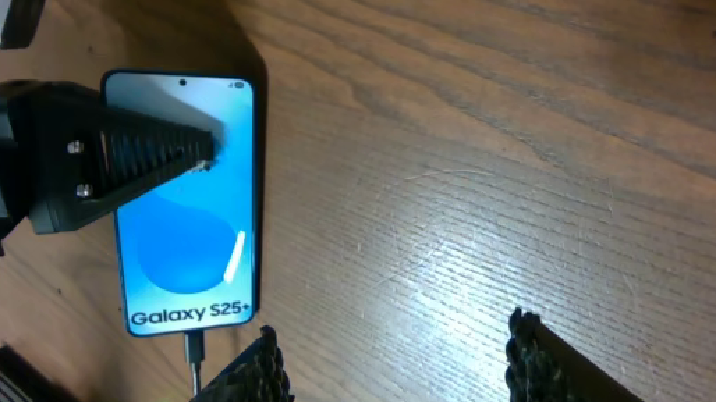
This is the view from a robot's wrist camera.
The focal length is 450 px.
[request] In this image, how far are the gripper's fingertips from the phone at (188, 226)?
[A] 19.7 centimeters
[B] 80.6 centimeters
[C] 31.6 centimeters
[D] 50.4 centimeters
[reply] [A] 19.7 centimeters
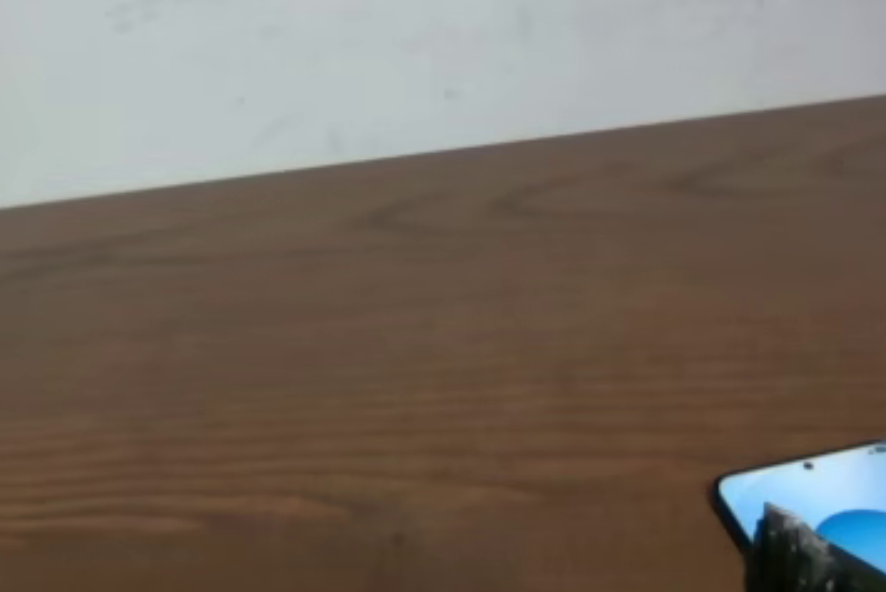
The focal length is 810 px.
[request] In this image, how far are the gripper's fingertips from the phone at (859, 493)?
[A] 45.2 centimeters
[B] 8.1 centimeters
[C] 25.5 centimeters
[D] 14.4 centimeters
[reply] [C] 25.5 centimeters
